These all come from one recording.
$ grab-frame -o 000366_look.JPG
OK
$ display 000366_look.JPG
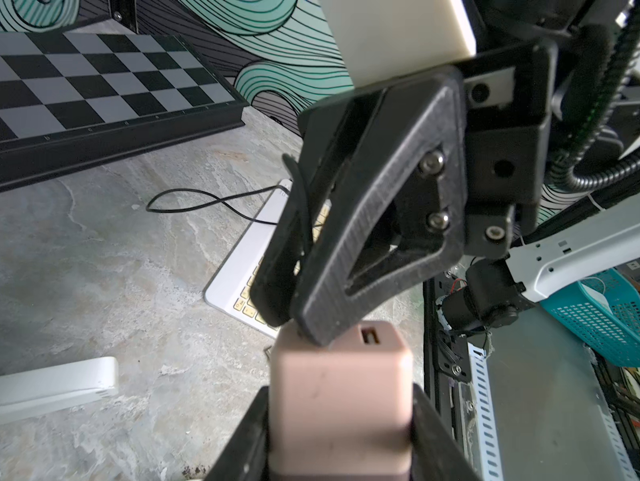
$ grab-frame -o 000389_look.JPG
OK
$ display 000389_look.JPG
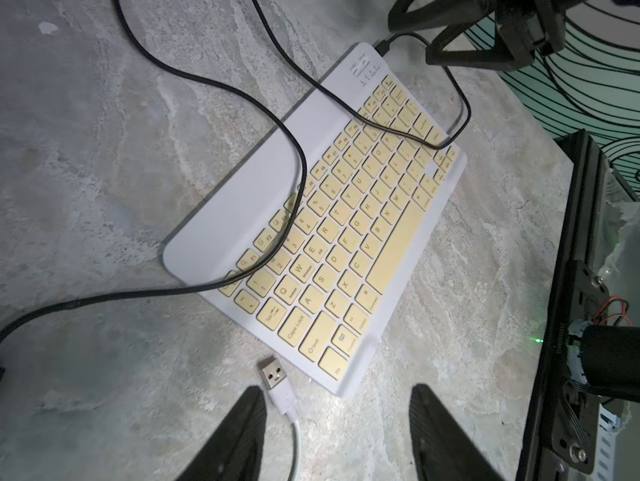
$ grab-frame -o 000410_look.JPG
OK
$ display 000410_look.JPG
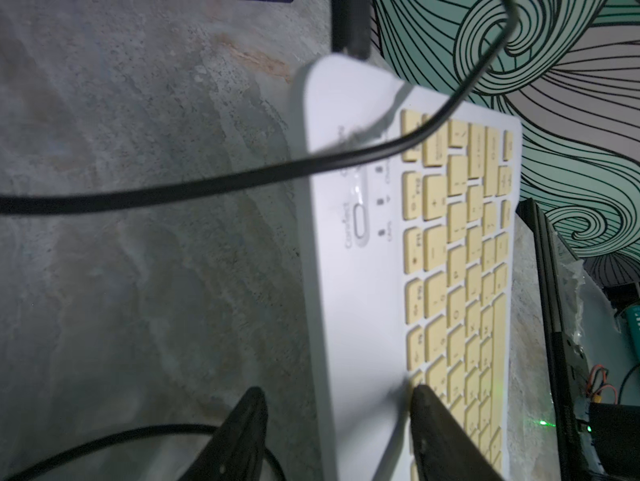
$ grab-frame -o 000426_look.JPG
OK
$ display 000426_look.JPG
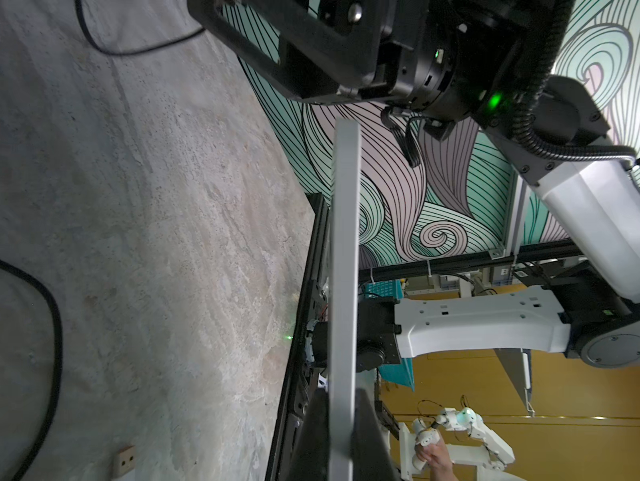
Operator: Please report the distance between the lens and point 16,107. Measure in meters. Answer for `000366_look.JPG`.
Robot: ~0.32 metres
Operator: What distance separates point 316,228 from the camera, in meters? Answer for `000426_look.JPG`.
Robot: ~0.56 metres
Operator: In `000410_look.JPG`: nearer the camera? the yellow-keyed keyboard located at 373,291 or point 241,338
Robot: the yellow-keyed keyboard located at 373,291
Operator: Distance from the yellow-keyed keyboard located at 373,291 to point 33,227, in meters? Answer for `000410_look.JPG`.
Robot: ~0.13 metres
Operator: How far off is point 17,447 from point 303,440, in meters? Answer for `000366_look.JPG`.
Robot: ~0.28 metres
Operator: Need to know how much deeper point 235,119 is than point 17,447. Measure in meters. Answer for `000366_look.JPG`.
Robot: ~0.28 metres
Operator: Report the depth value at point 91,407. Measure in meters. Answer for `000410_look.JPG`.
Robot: ~0.10 metres
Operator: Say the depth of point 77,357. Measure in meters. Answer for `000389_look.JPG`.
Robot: ~0.14 metres
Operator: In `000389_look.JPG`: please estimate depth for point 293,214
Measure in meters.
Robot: ~0.19 metres
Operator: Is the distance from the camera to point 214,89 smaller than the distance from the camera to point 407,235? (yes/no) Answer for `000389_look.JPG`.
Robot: yes
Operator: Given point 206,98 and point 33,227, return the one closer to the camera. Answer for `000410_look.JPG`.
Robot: point 33,227
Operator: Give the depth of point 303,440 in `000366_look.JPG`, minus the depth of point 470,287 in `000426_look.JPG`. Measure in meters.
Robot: -0.67 metres
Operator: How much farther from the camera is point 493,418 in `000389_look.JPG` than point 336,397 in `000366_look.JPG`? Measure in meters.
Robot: 0.15 metres
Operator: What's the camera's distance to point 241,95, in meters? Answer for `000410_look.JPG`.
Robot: ~0.18 metres
